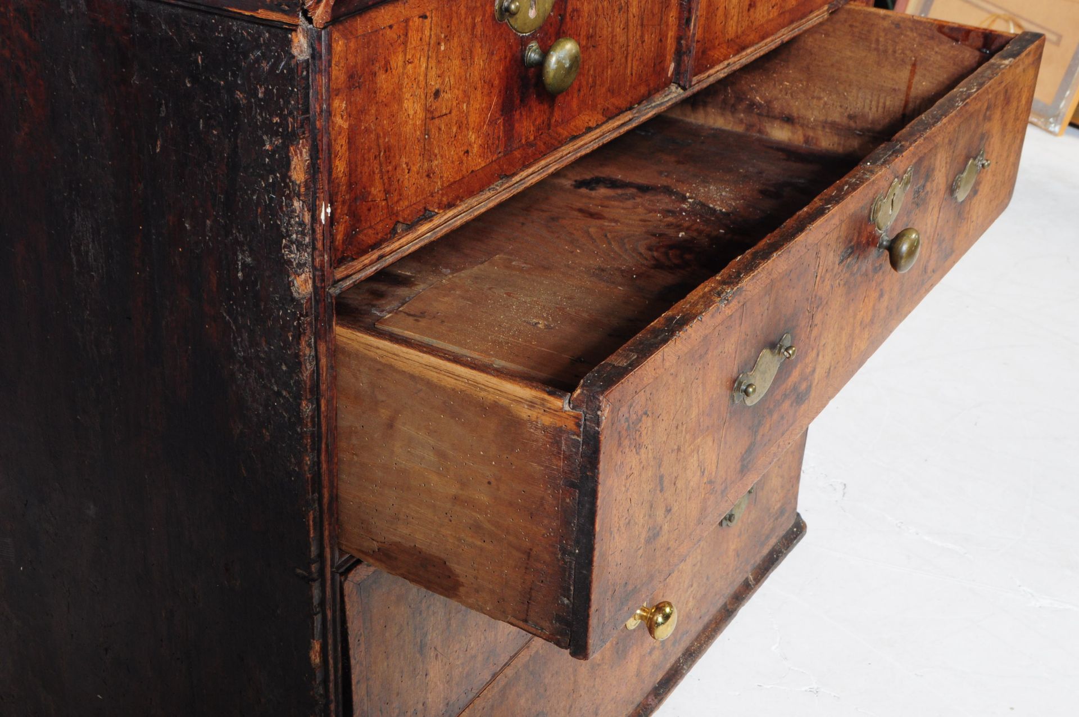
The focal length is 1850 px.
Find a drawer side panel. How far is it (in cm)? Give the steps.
Position in the image: (457, 482)
Edge pixels: (338, 330), (566, 637)
Apparent span = √((566 - 338)² + (637 - 330)²) = 382 px
Actual span ≈ 28.8 cm
Depth = focal length × actual span / apparent span = 1850 × 28.8 / 382 = 139.5 cm
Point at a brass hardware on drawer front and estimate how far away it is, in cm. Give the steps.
Position in the image: (763, 371)
Edge pixels: (736, 403), (791, 339)
Apparent span = √((791 - 736)² + (403 - 339)²) = 84 px
Actual span ≈ 7.0 cm
Depth = focal length × actual span / apparent span = 1850 × 7.0 / 84 = 154.2 cm
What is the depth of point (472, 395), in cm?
135.9
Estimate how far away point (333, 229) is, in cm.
135.0
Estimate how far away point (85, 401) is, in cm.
155.9
